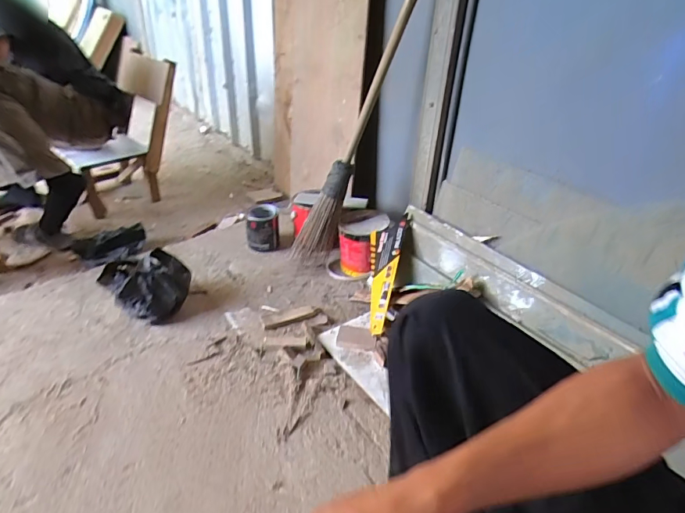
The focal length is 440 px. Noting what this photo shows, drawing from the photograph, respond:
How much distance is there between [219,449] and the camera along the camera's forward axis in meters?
0.861

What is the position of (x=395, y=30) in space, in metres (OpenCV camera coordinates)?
(0.134, -0.573, 1.112)

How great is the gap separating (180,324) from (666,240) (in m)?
1.092

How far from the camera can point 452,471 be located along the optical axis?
318 millimetres

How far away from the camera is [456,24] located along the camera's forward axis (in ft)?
3.595

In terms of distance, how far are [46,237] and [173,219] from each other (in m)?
0.425

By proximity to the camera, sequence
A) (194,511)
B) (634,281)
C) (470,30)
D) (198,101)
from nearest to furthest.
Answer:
(194,511) → (634,281) → (470,30) → (198,101)

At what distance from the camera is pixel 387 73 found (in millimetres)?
1216

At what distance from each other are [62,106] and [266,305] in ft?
3.197

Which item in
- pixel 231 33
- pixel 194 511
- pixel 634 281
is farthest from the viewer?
pixel 231 33

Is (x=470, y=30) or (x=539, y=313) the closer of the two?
(x=539, y=313)

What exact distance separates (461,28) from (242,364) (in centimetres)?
97.4

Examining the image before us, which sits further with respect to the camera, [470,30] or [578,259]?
[470,30]

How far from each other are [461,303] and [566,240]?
1.923 feet

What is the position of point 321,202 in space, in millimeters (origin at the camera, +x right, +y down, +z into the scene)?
(-60, -156, 1260)

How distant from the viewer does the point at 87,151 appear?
162.7cm

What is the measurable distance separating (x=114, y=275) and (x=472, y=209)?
3.080 feet

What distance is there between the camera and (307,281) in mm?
1310

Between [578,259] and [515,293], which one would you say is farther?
[515,293]

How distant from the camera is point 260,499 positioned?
77.8 centimetres

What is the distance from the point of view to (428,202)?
125.9 cm

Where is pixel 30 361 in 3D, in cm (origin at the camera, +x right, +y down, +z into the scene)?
(-73.7, 24.8, 103.4)

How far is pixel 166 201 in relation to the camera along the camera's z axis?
1.795 m
